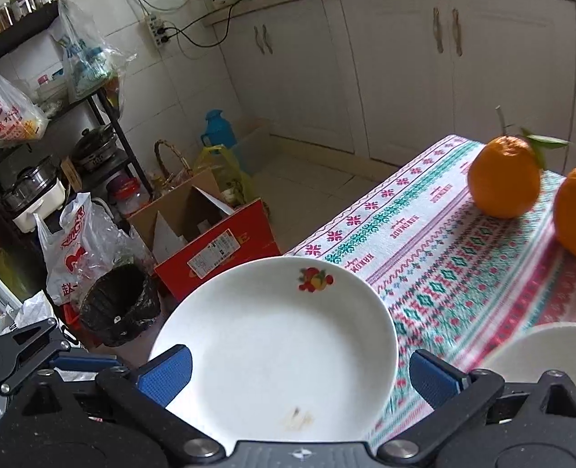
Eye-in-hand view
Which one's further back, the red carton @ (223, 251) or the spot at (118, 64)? Farther: the spot at (118, 64)
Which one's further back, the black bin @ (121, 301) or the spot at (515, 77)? Farther: the black bin @ (121, 301)
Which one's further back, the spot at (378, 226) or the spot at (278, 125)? Farther: the spot at (278, 125)
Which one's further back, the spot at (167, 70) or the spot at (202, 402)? Farther: the spot at (167, 70)
